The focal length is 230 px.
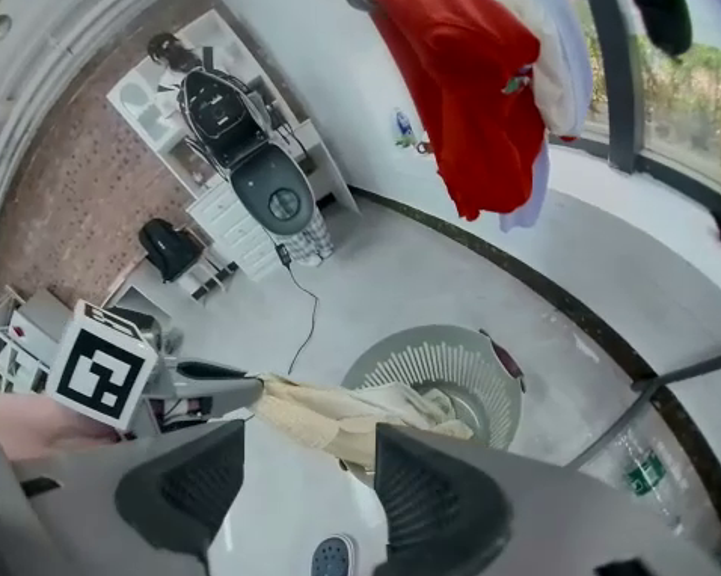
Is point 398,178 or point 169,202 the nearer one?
point 398,178

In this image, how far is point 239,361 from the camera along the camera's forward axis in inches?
43.08

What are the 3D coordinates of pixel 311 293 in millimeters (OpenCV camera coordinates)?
(-274, 27, 1263)

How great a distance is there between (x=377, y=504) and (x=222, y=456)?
0.67 m

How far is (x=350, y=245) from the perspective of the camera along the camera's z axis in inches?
57.55

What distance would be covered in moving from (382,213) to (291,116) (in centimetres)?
103.7

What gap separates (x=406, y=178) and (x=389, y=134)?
233 mm

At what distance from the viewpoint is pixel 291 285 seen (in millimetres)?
1411

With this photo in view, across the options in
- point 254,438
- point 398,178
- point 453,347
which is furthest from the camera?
point 398,178

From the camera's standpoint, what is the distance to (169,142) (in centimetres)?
120.6

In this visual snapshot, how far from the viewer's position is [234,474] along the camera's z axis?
0.07 meters

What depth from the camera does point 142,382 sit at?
10.2 cm

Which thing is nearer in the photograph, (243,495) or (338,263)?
(243,495)

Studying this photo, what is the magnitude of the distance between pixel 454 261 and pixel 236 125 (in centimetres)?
115.7

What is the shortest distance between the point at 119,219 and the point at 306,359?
228.7 centimetres

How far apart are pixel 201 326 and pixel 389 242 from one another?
1627 mm

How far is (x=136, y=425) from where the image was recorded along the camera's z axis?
9.6cm

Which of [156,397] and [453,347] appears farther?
[453,347]

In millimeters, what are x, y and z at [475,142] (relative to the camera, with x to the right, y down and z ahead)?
(162, -196, 282)

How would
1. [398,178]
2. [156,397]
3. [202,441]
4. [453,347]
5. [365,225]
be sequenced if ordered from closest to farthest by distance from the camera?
[202,441] < [156,397] < [453,347] < [398,178] < [365,225]

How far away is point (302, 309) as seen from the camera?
3.914 feet

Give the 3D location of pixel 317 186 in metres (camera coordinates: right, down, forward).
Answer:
(-0.376, -0.970, 2.064)

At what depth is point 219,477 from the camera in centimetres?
5.5
